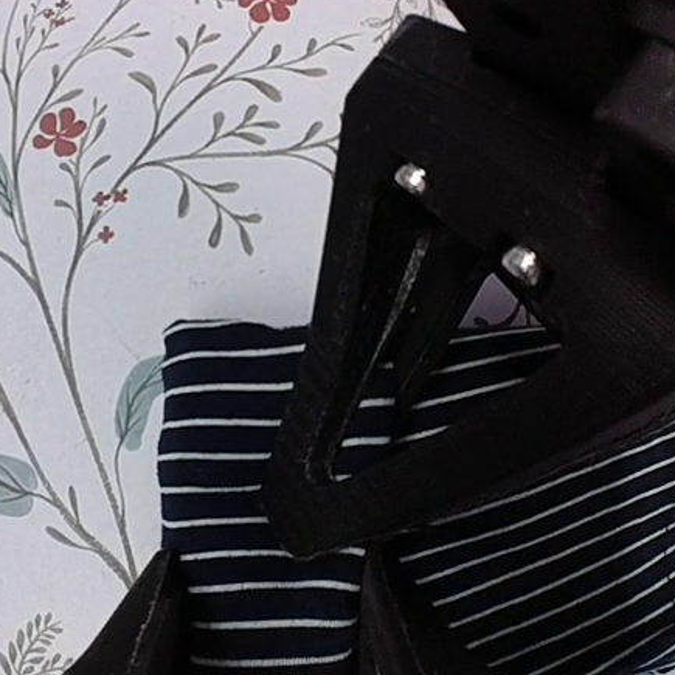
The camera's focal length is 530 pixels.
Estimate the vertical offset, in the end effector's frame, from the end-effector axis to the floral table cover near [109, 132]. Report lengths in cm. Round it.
7 cm up
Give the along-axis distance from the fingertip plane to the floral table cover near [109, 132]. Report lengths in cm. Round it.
about 8 cm
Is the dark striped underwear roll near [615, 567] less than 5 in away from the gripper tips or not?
yes
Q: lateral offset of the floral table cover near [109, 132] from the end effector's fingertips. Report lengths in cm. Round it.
4 cm left
